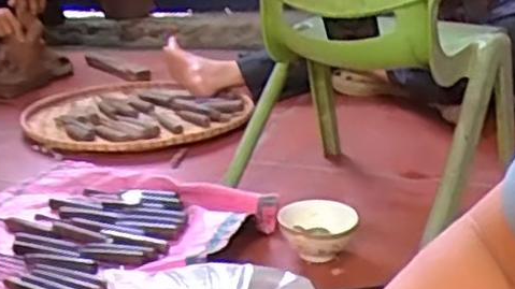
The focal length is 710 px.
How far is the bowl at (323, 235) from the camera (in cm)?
98.6
